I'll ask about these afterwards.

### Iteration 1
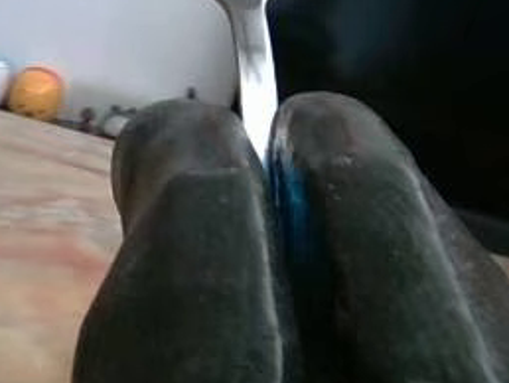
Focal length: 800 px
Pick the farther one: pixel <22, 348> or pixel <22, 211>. In terms of distance to the camera, between pixel <22, 348> and pixel <22, 211> the larger belongs to pixel <22, 211>.
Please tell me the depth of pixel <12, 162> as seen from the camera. The photo places pixel <12, 162> at a depth of 72.8cm.
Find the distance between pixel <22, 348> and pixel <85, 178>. From pixel <22, 348> to pixel <85, 178> it is 34.7cm.

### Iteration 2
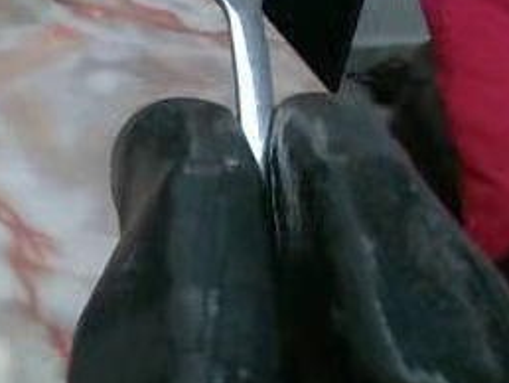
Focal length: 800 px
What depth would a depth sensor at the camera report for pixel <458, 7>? Pixel <458, 7> has a depth from the camera of 89.9cm.
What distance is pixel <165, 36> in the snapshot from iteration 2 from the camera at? The distance between the lens and pixel <165, 36> in the snapshot from iteration 2 is 50.3cm.
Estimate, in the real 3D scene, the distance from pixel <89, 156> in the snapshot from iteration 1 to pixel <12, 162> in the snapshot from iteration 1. As the crow flies, pixel <89, 156> in the snapshot from iteration 1 to pixel <12, 162> in the snapshot from iteration 1 is 11.9cm.
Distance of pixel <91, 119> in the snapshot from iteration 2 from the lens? The camera sees pixel <91, 119> in the snapshot from iteration 2 at a depth of 41.6cm.
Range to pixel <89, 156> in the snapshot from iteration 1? The photo places pixel <89, 156> in the snapshot from iteration 1 at a depth of 83.5cm.
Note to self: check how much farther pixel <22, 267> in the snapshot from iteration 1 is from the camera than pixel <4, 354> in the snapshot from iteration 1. Measured from the camera, pixel <22, 267> in the snapshot from iteration 1 sits behind pixel <4, 354> in the snapshot from iteration 1 by 11.0cm.
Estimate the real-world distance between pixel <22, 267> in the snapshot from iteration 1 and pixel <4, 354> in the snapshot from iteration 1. Pixel <4, 354> in the snapshot from iteration 1 lies at a distance from pixel <22, 267> in the snapshot from iteration 1 of about 11.7cm.
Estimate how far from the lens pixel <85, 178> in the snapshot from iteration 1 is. The photo places pixel <85, 178> in the snapshot from iteration 1 at a depth of 75.1cm.
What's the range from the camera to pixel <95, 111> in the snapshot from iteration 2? The z-distance from the camera to pixel <95, 111> in the snapshot from iteration 2 is 42.3cm.
